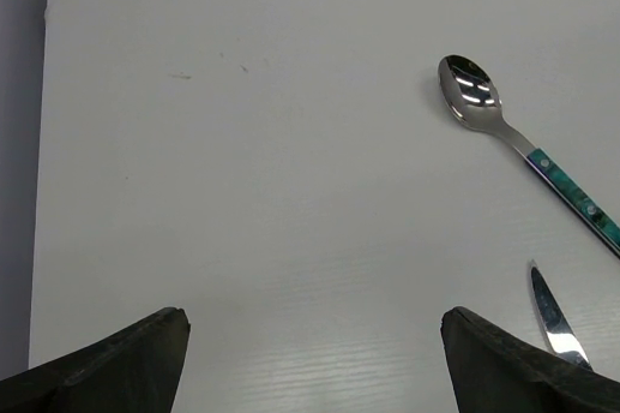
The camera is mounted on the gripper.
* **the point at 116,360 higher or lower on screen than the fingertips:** lower
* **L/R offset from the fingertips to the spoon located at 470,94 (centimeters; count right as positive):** 10.9
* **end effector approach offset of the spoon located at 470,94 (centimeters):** 23.3
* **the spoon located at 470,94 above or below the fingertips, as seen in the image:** above
